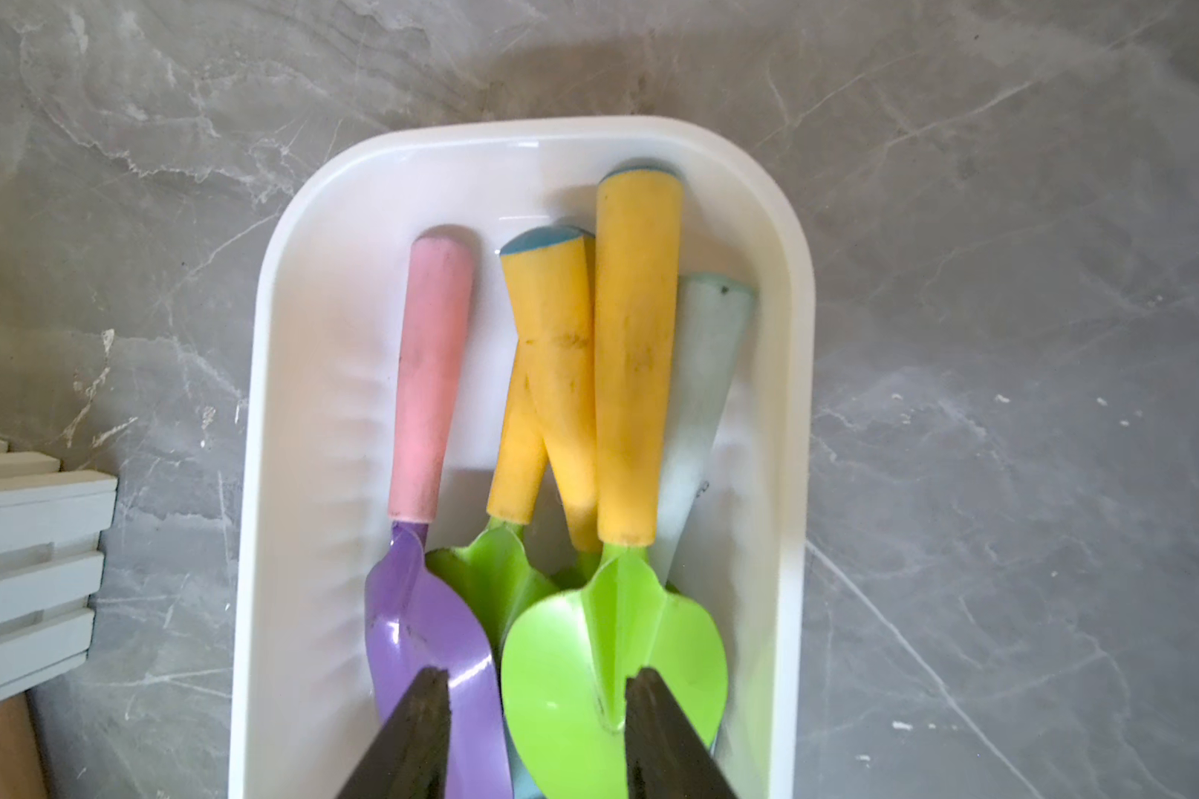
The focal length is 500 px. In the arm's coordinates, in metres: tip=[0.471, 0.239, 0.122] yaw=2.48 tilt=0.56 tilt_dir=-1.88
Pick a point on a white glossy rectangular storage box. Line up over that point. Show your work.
White glossy rectangular storage box: at (495, 179)
Spot straight below the gripper: (568, 602)
Error right in the image ≈ -0.025 m
Error up in the image ≈ 0.125 m
Image right, in the arm's axes = (cos(yaw), sin(yaw)) = (cos(2.48), sin(2.48)) = (-0.789, 0.614)
Image up, in the arm's axes = (-sin(yaw), cos(yaw)) = (-0.614, -0.789)
Move = error right × image right + error up × image up = -0.025 × (-0.789, 0.614) + 0.125 × (-0.614, -0.789) = (-0.057, -0.114) m
New position = tip + move = (0.471, 0.239) + (-0.057, -0.114) = (0.414, 0.125) m
Distance to move = √((-0.057)² + (-0.114)²) = 0.127 m
Already lined up (within 0.02 m)? 0.127 ≥ 0.02, so no
